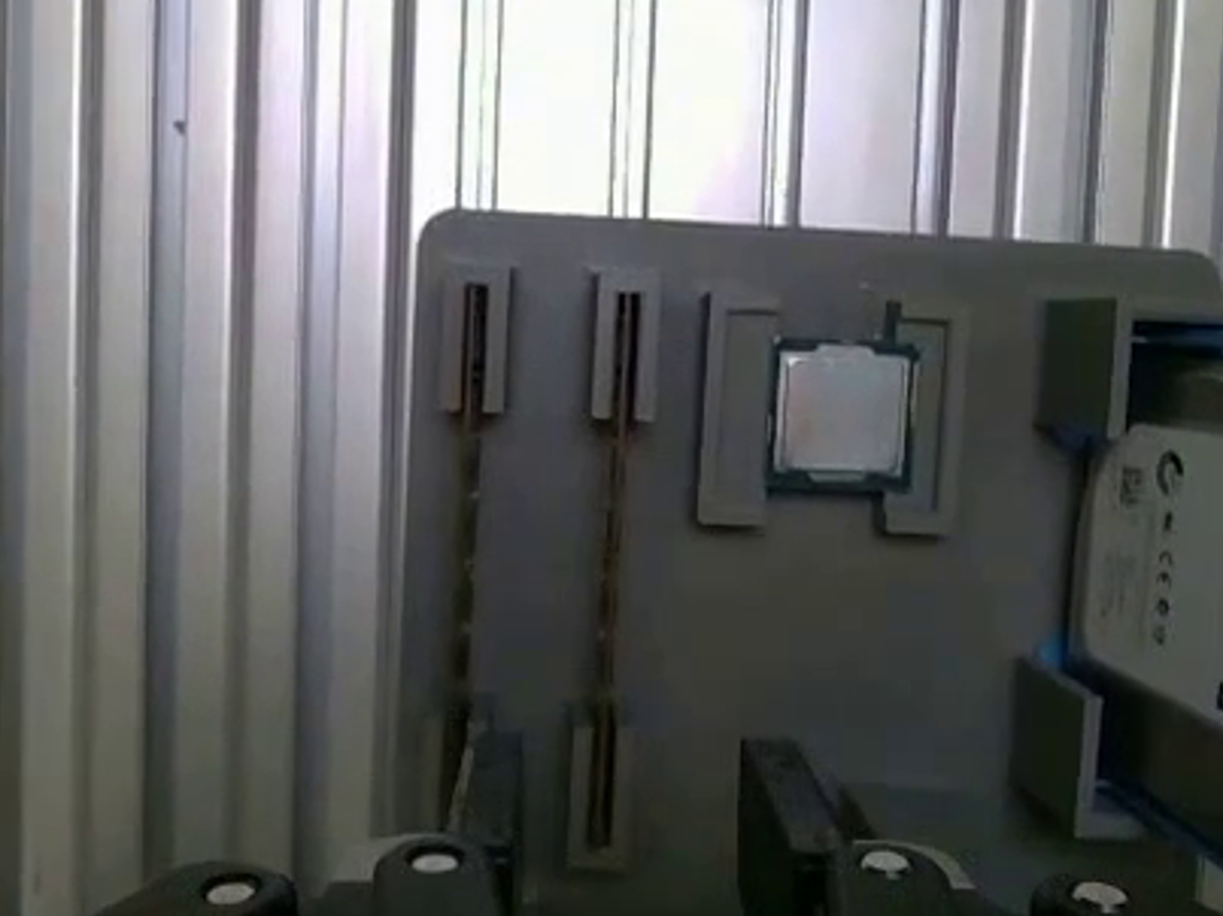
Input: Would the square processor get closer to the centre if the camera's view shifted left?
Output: No
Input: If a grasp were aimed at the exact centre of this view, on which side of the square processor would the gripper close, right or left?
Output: Left
